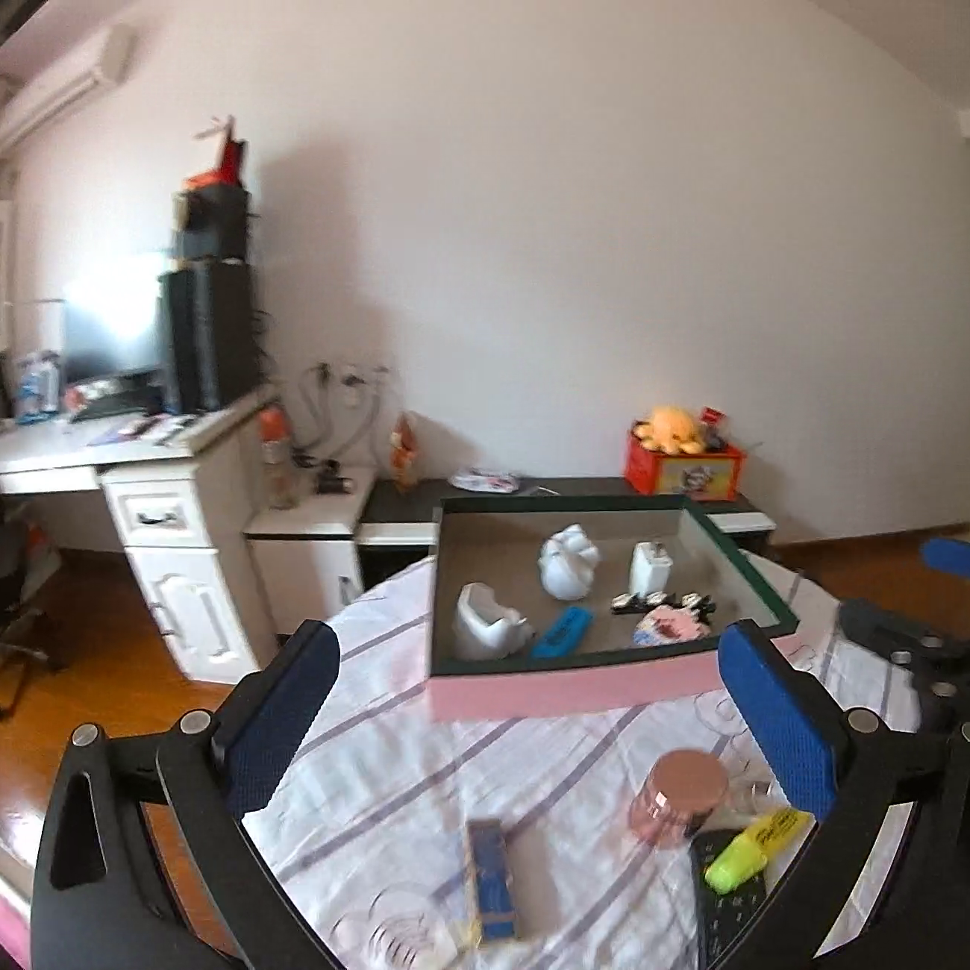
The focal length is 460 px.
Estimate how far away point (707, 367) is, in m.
1.398
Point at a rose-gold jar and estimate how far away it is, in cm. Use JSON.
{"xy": [686, 783], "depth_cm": 19.7}
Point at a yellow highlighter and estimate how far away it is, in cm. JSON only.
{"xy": [774, 830], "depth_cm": 18.1}
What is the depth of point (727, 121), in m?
1.056
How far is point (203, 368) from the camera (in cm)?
87.5
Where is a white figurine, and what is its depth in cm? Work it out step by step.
Pixel: (571, 557)
Edge pixels: (548, 538), (588, 592)
Size in the image = sqrt((588 - 548)^2 + (592 - 538)^2) = 67 px
Actual size: about 6.3 cm
Depth = focal length * actual size / size in the image = 460 * 6.3 / 67 = 43.3 cm
